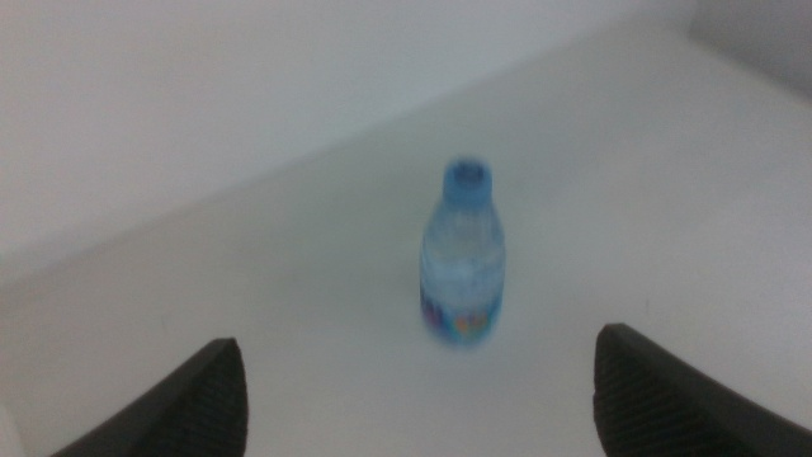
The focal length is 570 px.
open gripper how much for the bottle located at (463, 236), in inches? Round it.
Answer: I'd put it at 2 inches.
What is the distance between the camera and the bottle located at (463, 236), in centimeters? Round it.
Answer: Roughly 38 centimeters.
